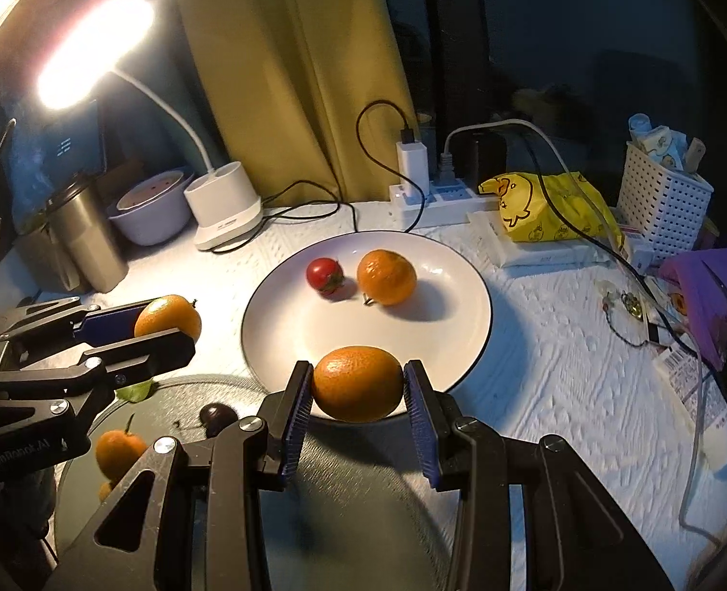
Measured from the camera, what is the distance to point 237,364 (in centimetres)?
21.2

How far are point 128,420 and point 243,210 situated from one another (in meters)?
0.297

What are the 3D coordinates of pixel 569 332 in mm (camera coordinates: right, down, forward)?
(160, 29, 189)

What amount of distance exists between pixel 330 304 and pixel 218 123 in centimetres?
30.3

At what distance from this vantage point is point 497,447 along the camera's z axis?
66 millimetres

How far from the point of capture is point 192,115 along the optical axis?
0.967 feet

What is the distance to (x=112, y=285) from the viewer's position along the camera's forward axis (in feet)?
1.014

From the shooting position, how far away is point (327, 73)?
259 mm

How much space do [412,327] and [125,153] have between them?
1.869 feet

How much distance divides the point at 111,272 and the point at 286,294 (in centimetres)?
29.3

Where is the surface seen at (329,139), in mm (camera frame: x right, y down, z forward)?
(-42, -193, 331)

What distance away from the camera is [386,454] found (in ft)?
0.498

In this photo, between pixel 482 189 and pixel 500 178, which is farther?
pixel 482 189

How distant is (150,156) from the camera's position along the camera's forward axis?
1.269ft

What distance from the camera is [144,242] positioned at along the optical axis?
35.2cm

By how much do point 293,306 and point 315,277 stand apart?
30mm

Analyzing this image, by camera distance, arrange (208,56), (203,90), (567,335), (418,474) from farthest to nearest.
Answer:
(203,90)
(208,56)
(567,335)
(418,474)

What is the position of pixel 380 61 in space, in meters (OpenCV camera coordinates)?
(0.019, -0.235, 0.232)

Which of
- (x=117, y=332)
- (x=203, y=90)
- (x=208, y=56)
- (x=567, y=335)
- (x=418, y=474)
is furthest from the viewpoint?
(x=203, y=90)

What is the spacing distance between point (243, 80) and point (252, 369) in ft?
1.039

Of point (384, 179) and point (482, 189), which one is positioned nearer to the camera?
point (482, 189)

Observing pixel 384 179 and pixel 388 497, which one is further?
pixel 384 179

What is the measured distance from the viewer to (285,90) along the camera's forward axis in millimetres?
265
